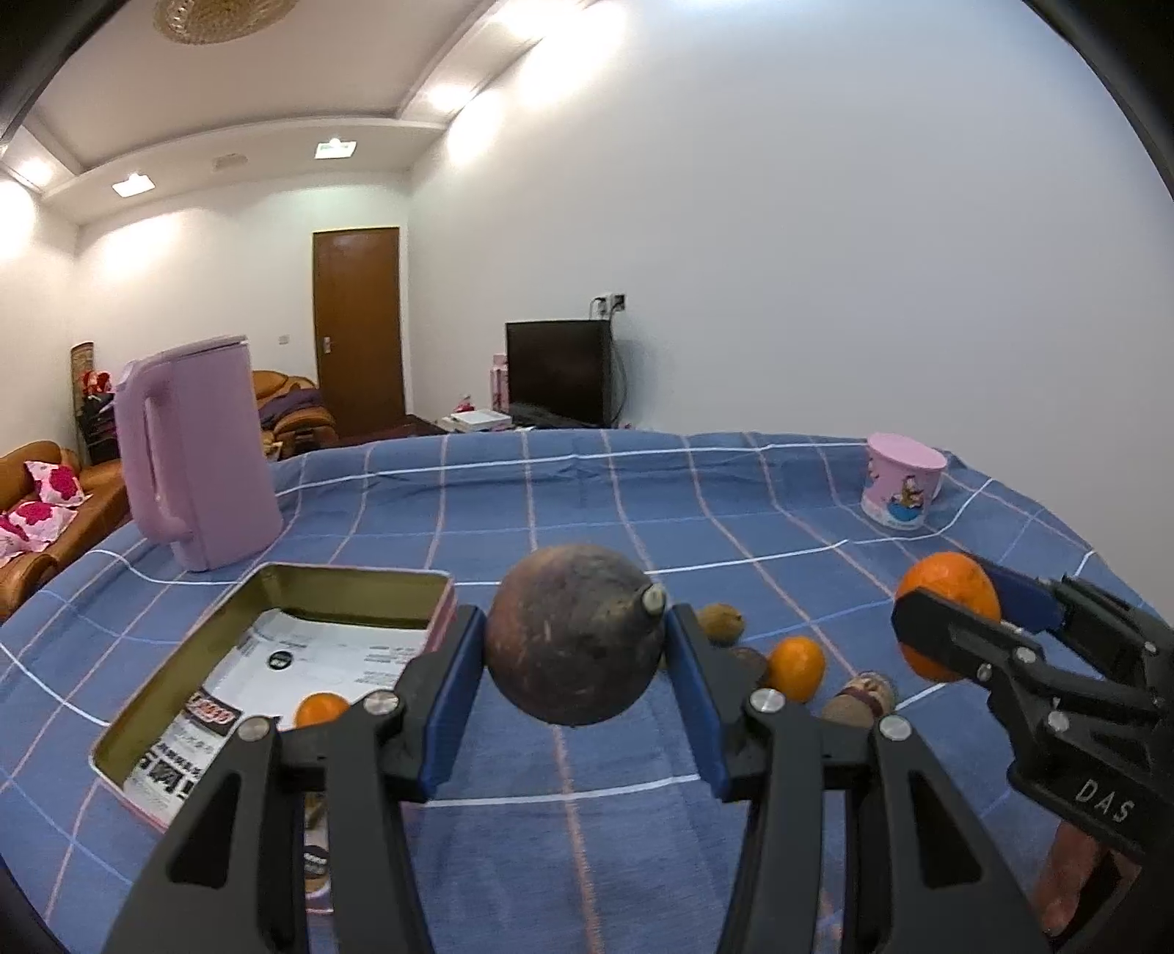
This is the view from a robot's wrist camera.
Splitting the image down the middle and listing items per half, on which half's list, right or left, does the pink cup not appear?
left
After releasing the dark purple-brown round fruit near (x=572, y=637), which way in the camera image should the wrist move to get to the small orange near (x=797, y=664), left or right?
right
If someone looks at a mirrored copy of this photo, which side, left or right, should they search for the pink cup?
left
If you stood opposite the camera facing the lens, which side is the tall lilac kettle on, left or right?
right
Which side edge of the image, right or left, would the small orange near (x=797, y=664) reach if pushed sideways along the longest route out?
left
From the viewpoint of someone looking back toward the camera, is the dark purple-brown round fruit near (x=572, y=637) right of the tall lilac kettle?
no
